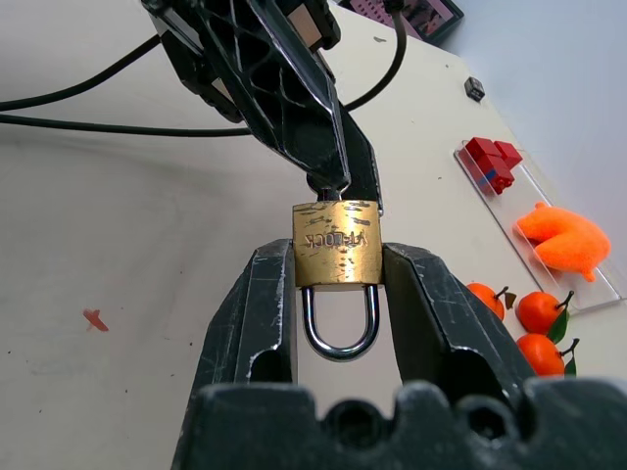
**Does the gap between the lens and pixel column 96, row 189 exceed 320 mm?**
no

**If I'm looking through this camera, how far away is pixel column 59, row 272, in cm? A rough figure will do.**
It's 20 cm away.

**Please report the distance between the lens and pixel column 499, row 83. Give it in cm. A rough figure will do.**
Depth: 68 cm.

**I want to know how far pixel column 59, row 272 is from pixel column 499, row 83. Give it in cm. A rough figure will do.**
It comes to 73 cm.

